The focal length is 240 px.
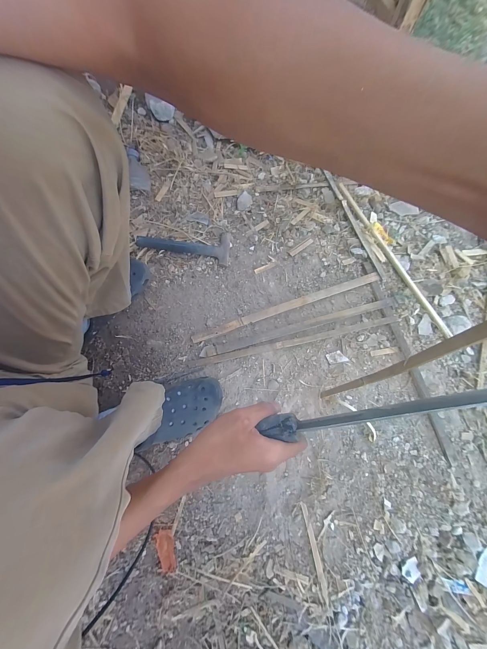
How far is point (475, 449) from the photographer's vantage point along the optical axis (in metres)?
0.535

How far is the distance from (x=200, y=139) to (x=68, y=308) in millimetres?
671

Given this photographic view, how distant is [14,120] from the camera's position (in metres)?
0.134

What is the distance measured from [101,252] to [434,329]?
0.729m

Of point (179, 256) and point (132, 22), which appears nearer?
point (132, 22)

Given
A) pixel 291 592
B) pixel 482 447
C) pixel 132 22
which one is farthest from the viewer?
pixel 482 447

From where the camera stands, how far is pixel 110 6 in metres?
0.133

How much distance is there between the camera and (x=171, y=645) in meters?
0.457

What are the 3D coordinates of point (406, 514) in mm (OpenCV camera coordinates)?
(346, 404, 506)

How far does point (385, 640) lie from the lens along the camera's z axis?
46.4 cm

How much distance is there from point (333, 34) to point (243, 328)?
506 millimetres

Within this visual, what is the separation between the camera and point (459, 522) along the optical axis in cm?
49.8

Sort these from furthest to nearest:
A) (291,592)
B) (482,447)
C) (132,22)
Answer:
(482,447) > (291,592) > (132,22)

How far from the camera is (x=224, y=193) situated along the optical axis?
638 millimetres

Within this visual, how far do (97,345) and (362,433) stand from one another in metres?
0.650

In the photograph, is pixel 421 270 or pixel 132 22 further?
pixel 421 270

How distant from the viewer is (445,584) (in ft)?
1.540

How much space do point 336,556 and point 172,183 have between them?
948 mm

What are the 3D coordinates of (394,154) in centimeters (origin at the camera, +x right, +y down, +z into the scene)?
(8.0, -9.1, 12.6)

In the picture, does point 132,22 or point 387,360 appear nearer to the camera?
point 132,22

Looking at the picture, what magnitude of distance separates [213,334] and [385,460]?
1.553 ft

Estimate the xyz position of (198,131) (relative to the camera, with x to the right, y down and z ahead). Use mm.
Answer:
(-128, -552, 681)

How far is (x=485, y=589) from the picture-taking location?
1.533 feet
